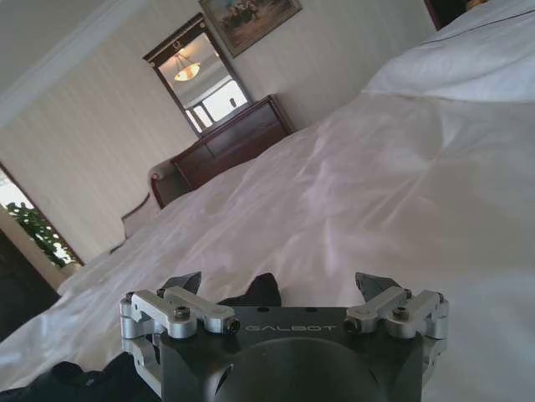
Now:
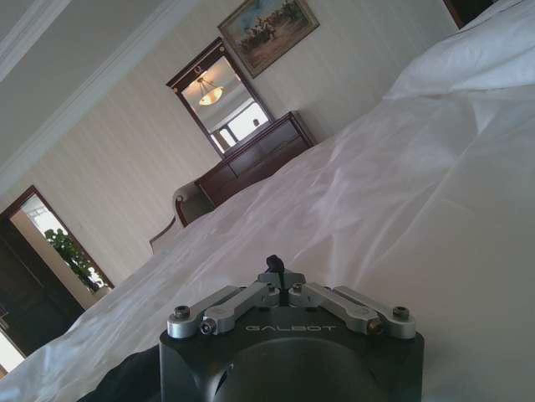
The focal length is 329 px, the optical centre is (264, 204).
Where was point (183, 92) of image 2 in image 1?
[160, 67]
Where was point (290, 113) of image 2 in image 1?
[269, 96]
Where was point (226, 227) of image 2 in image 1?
[215, 208]
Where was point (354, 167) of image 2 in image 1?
[340, 161]
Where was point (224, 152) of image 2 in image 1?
[201, 131]
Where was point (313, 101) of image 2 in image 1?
[291, 86]
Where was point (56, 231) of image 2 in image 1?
[19, 205]
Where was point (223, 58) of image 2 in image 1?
[203, 34]
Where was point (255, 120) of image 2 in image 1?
[231, 99]
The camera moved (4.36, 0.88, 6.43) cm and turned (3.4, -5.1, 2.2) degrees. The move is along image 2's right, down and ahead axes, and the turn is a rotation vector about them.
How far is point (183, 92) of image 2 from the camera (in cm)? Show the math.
Same point in image 1: (160, 67)
Lens distortion: small
Without the rotation = (160, 67) rotated by (-3.4, 5.1, -2.2) degrees = (189, 96)
Parallax in x = 189 − 183 = 6 px, too small to triangulate
Estimated depth ≈ 337.9 cm
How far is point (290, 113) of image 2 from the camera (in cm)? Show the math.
Same point in image 1: (269, 96)
Lens distortion: small
Without the rotation = (269, 96) rotated by (-3.4, 5.1, -2.2) degrees = (294, 116)
Parallax in x = 294 − 290 = 4 px, too small to triangulate
Estimated depth ≈ 282.1 cm
